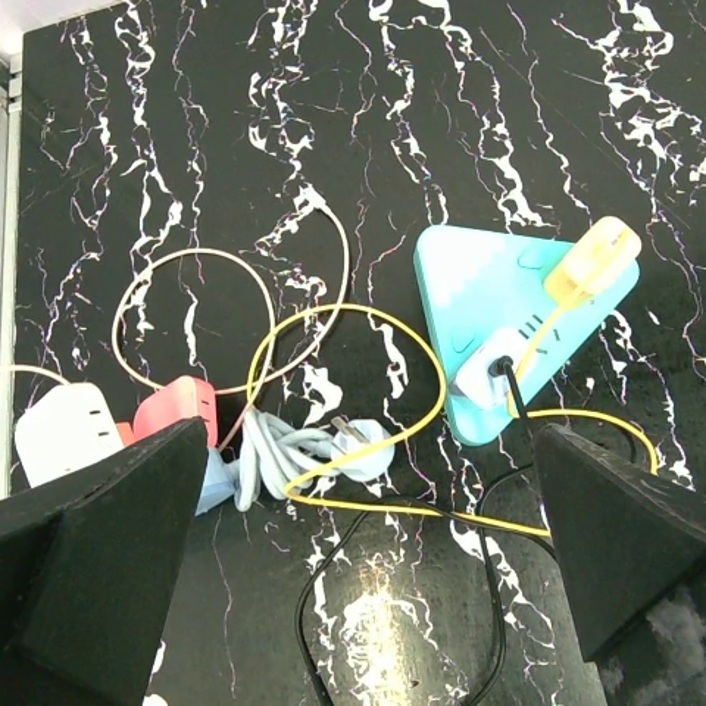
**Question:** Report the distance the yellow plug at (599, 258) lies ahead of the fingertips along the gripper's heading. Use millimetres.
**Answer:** 151 millimetres

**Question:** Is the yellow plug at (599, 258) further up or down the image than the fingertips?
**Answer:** Up

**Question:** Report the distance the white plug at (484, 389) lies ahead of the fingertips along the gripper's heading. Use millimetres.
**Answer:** 94 millimetres

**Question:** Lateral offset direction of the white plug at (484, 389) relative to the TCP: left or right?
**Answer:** Right

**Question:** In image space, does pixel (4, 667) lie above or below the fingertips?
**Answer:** Below

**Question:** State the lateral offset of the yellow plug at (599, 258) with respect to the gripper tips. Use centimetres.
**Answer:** 11.6 centimetres right

